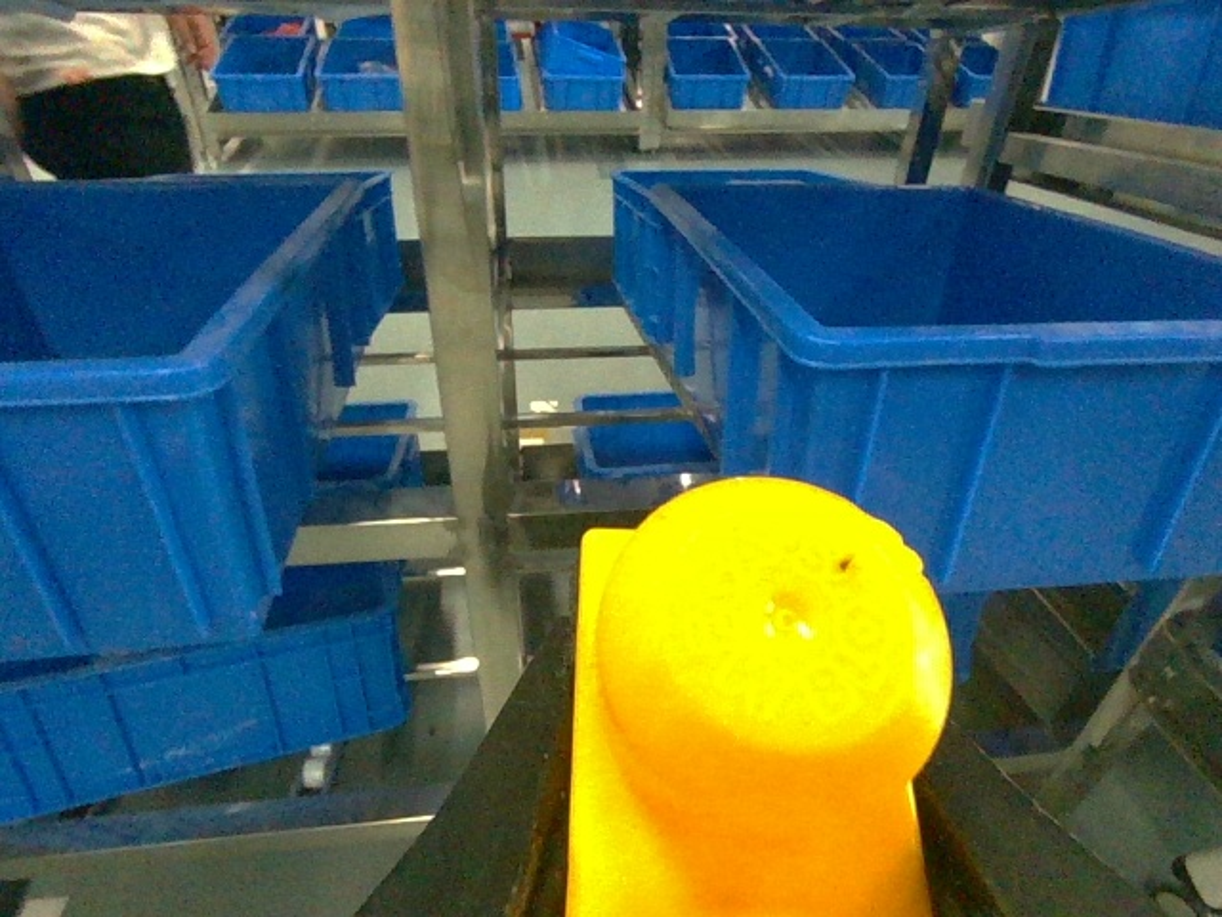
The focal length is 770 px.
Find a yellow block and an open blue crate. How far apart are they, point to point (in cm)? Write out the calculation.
Yellow block: at (764, 717), depth ≈ 5.9 cm
Open blue crate: at (936, 365), depth ≈ 37.7 cm
Difference across the image ≈ 15.9 cm
Depth difference = 37.7 - 5.9 = 31.8 cm
Total distance = √(difference across the image² + depth difference²) = √(15.9² + 31.8²) = 35.6 cm
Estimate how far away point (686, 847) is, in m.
0.07
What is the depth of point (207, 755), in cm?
81.5
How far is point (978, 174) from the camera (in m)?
1.11
